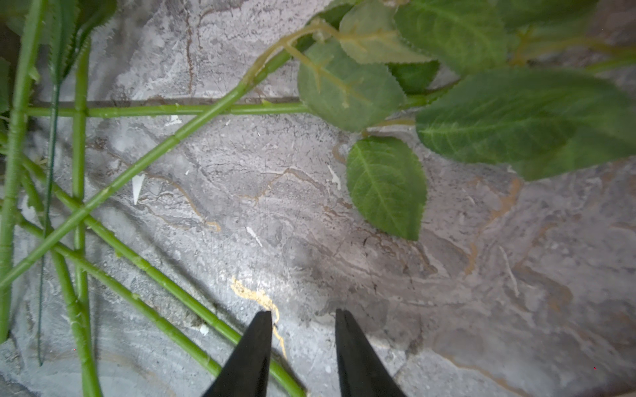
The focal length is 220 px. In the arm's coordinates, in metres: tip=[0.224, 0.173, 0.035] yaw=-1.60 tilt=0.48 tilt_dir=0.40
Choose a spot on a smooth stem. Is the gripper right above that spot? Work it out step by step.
Smooth stem: pixel (78, 319)
Where the gripper would land: (318, 291)
Gap right in the image ≈ -0.152 m
Gap up in the image ≈ -0.025 m
Image right, in the arm's axes = (cos(yaw), sin(yaw)) = (cos(-1.60), sin(-1.60)) = (-0.029, -1.000)
Image up, in the arm's axes = (-sin(yaw), cos(yaw)) = (1.000, -0.029)
Move = gap right × image right + gap up × image up = -0.152 × (-0.029, -1.000) + (-0.025) × (1.000, -0.029) = (-0.021, 0.153) m
New position = tip + move = (0.224, 0.173) + (-0.021, 0.153) = (0.203, 0.326) m
Length of the move = √((-0.021)² + 0.153²) = 0.154 m
Lined up (within 0.02 m)? 0.154 ≥ 0.02, so no
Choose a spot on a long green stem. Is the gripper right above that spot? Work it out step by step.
Long green stem: pixel (279, 374)
Where the gripper would land: (318, 291)
Gap right in the image ≈ -0.021 m
Gap up in the image ≈ -0.045 m
Image right, in the arm's axes = (cos(yaw), sin(yaw)) = (cos(-1.60), sin(-1.60)) = (-0.029, -1.000)
Image up, in the arm's axes = (-sin(yaw), cos(yaw)) = (1.000, -0.029)
Move = gap right × image right + gap up × image up = -0.021 × (-0.029, -1.000) + (-0.045) × (1.000, -0.029) = (-0.044, 0.022) m
New position = tip + move = (0.224, 0.173) + (-0.044, 0.022) = (0.180, 0.195) m
Length of the move = √((-0.044)² + 0.022²) = 0.049 m
Lined up (within 0.02 m)? 0.049 ≥ 0.02, so no
